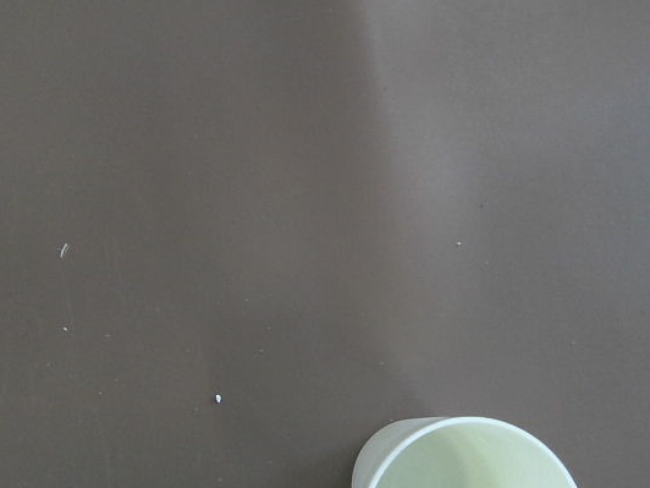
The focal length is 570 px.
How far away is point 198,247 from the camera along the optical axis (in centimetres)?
27.1

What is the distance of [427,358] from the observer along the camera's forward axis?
10.64 inches

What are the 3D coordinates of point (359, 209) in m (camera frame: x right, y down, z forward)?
(0.017, -0.017, 0.283)

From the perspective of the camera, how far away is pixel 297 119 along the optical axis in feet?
0.95

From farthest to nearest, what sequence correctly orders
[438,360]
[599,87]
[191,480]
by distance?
[599,87], [438,360], [191,480]

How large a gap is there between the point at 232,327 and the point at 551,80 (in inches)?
8.35

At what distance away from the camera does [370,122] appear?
29.3 centimetres

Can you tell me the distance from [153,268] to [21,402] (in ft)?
0.27

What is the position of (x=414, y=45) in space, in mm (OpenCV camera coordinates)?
(48, -105, 305)

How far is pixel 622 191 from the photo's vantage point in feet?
0.98

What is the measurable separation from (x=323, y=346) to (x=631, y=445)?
155 millimetres

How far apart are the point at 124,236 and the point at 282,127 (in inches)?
3.71

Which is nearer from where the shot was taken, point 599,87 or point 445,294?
point 445,294

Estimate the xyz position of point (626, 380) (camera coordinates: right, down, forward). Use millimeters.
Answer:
(147, 67, 277)

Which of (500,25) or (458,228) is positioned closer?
(458,228)

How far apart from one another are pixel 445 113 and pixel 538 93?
53 millimetres

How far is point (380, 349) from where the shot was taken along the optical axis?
0.27 meters

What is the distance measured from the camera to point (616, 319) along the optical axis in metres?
0.28

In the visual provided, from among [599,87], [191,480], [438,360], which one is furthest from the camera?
[599,87]

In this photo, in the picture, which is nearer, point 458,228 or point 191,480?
point 191,480

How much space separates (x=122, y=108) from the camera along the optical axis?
0.28m

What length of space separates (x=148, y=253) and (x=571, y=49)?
0.25 m

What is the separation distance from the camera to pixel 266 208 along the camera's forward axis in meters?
0.28
